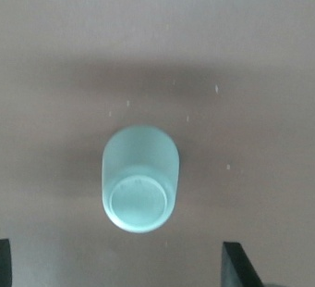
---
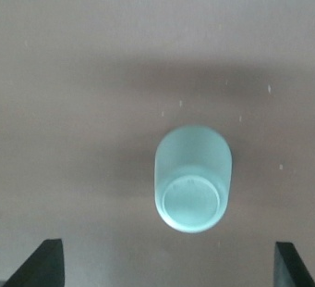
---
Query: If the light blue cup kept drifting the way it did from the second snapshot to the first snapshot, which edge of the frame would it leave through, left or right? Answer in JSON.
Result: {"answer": "left"}
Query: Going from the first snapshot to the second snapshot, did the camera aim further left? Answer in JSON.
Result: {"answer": "yes"}
